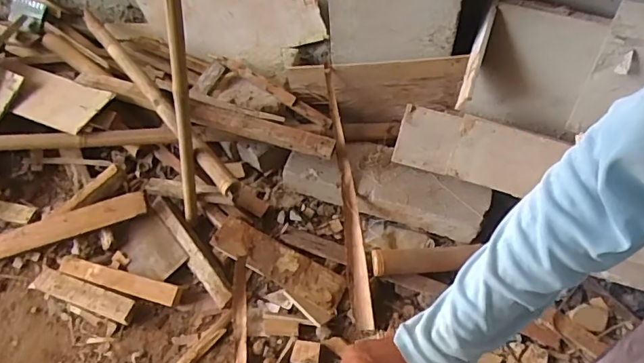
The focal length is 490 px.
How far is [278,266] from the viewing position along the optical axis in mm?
1358

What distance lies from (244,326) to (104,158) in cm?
74.8

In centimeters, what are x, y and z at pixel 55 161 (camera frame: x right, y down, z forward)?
(-88.0, -6.5, 160.9)

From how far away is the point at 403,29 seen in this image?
1350 millimetres

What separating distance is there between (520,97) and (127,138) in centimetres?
114.6

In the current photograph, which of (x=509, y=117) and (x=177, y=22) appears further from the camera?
(x=509, y=117)

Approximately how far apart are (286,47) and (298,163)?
1.491ft

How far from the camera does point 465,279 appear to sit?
44.3cm

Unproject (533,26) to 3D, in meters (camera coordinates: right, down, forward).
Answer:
(0.548, -0.400, 1.259)

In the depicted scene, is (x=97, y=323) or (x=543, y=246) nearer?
(x=543, y=246)

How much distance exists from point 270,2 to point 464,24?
24.06 inches

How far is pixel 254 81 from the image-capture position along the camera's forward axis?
4.923ft

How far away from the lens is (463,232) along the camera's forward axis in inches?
53.82

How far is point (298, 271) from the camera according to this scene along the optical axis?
4.395ft

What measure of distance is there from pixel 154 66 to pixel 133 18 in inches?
8.98

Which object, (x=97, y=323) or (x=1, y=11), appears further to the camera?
(x=1, y=11)

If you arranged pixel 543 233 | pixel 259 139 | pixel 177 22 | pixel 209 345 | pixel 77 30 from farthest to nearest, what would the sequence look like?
1. pixel 77 30
2. pixel 259 139
3. pixel 209 345
4. pixel 177 22
5. pixel 543 233

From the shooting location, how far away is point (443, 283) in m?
1.33

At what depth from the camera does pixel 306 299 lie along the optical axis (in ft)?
4.29

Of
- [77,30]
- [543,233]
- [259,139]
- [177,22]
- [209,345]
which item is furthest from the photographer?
[77,30]

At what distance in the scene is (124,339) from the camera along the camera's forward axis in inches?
51.07

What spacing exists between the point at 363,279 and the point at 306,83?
599mm

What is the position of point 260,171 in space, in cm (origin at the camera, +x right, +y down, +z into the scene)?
(-19.5, -3.2, 154.8)
